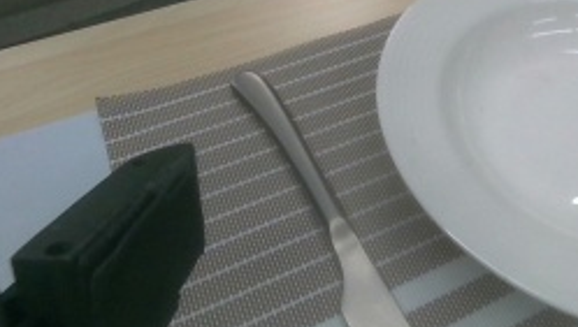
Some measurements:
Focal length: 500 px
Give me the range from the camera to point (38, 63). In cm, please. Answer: 33.4 centimetres, roughly.
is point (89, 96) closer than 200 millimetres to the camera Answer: no
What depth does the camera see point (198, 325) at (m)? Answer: 0.205 metres from the camera.
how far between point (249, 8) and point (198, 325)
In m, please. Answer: It comes to 0.220 metres.
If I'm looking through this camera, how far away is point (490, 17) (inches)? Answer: Roughly 9.8 inches from the viewpoint.
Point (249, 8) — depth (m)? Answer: 0.345 metres from the camera.
